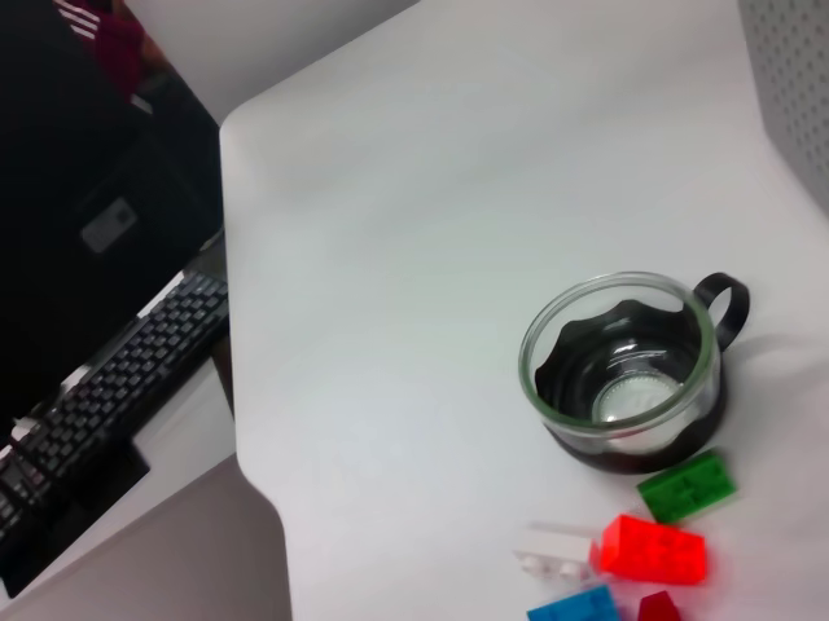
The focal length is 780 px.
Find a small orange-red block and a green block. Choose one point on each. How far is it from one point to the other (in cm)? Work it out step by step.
Small orange-red block: at (643, 550), depth ≈ 28.1 cm
Green block: at (694, 484), depth ≈ 29.6 cm
Gap in the image plane ≈ 3.1 cm
Depth gap = 29.6 - 28.1 = 1.5 cm
Total distance = √(gap in the image plane² + depth gap²) = √(3.1² + 1.5²) = 3.4 cm
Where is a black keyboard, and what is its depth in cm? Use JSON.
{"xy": [75, 462], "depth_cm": 78.3}
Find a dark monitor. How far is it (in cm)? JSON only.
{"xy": [101, 220], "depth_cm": 70.8}
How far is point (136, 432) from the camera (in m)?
0.809
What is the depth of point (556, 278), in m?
0.401
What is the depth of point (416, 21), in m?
0.648
